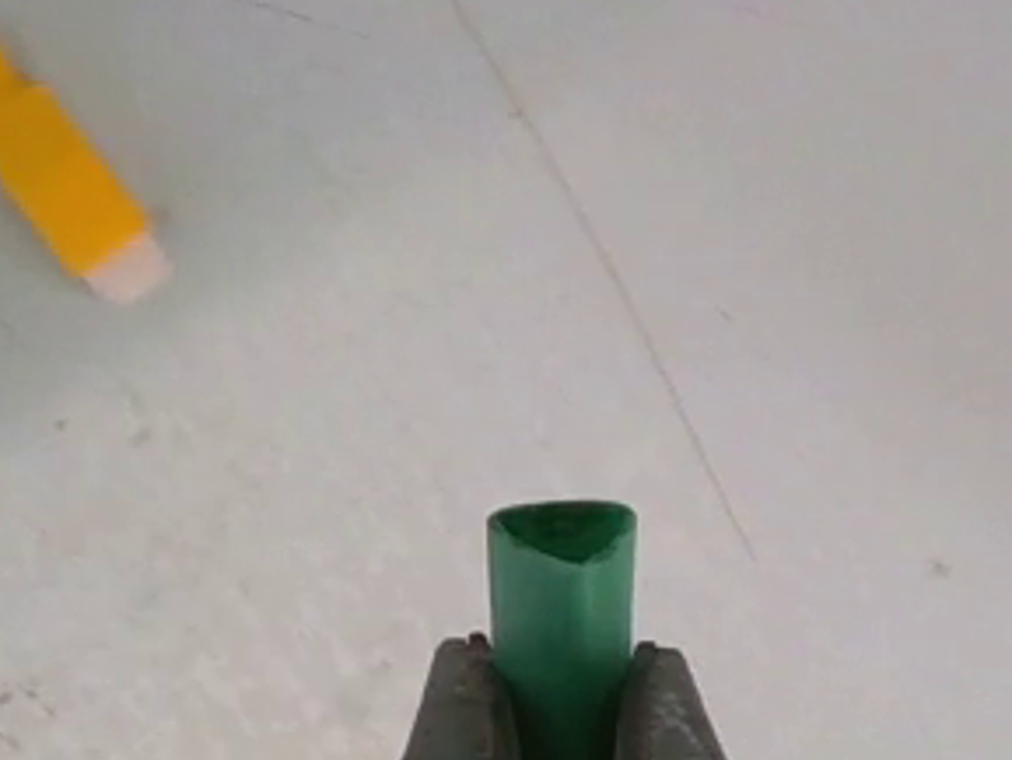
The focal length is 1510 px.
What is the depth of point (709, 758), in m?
0.110
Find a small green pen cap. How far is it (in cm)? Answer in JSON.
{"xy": [565, 537], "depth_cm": 12.7}
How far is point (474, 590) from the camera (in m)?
0.244
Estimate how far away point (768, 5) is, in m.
0.240
